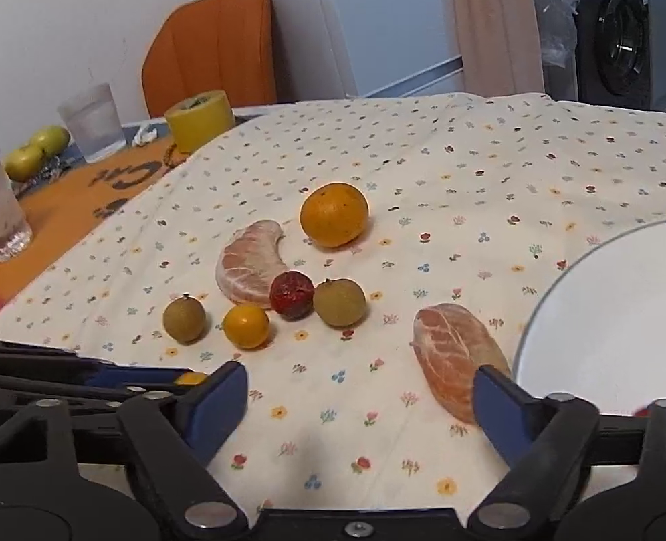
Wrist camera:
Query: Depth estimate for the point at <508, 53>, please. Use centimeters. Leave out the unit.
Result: 111.8
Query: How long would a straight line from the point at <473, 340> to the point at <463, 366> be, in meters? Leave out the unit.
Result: 0.019
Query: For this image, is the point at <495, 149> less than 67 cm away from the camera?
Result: Yes.
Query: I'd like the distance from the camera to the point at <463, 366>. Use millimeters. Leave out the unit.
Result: 201
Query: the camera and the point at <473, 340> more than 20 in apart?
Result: No.
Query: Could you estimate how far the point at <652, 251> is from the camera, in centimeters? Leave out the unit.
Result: 20.0
